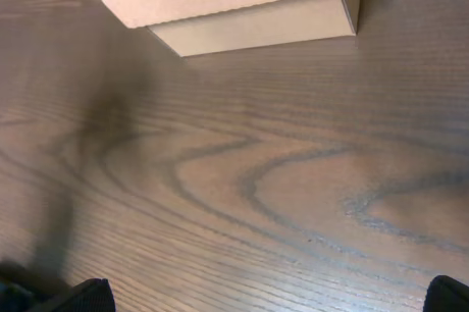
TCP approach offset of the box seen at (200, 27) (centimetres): 24.7
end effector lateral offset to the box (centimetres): 6.0 left
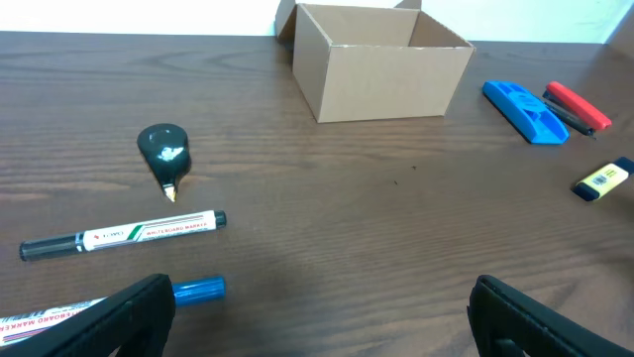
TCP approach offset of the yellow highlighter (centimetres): 24.8
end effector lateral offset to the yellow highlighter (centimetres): 30.6 right
